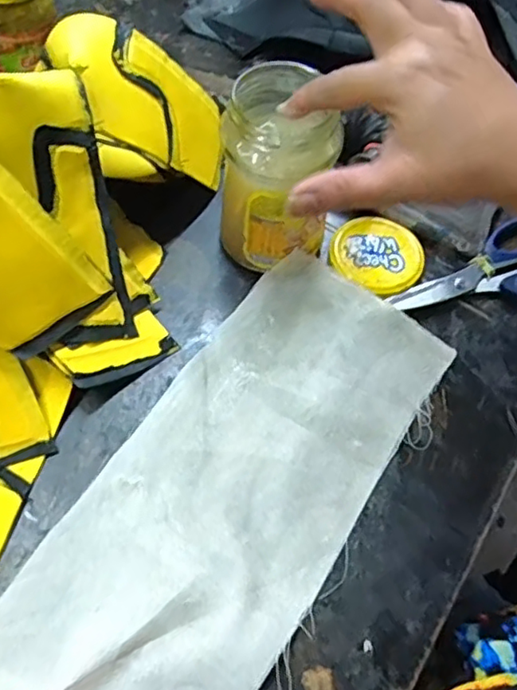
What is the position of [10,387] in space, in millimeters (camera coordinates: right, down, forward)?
(-153, 26, 376)

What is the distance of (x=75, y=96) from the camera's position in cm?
36.4

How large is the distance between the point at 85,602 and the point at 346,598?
14.9 cm

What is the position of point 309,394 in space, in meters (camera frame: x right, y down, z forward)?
(0.035, 0.033, 0.415)

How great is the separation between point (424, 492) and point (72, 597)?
8.69 inches

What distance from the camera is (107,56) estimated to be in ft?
1.302

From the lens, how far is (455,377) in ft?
1.409

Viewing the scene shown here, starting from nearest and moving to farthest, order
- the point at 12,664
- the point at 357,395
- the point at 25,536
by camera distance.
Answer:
the point at 12,664, the point at 25,536, the point at 357,395

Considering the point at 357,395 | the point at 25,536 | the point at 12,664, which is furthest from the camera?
the point at 357,395

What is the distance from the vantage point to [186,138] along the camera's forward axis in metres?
0.464

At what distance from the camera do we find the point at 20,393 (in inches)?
14.95

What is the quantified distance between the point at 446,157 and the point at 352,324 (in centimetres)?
16.4

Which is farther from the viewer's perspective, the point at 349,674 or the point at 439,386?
the point at 439,386

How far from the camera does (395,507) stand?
38.0cm

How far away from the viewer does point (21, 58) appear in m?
0.480

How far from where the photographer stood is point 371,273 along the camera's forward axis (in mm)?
459

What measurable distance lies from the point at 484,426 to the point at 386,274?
0.431 feet

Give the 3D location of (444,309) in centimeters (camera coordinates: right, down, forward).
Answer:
(13.9, -2.6, 45.4)

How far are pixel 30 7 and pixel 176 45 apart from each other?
0.535 feet

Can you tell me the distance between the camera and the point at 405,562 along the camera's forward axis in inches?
14.31

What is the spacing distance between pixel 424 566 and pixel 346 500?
59 mm

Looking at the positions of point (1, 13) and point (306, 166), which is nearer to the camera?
point (306, 166)

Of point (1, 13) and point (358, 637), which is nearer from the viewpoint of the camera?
point (358, 637)
